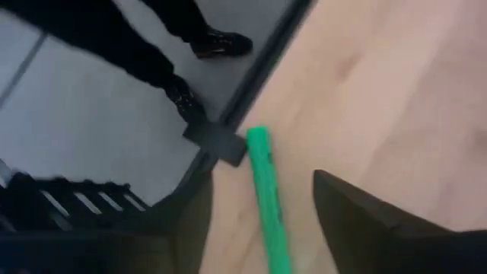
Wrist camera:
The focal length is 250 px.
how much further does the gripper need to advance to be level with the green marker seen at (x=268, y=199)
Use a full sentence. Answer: The green marker seen at (x=268, y=199) lies ahead of the gripper tips, along the gripper axis, by 6.0 centimetres.
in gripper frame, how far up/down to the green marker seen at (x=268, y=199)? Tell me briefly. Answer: It's 5.1 centimetres down in the gripper's frame.
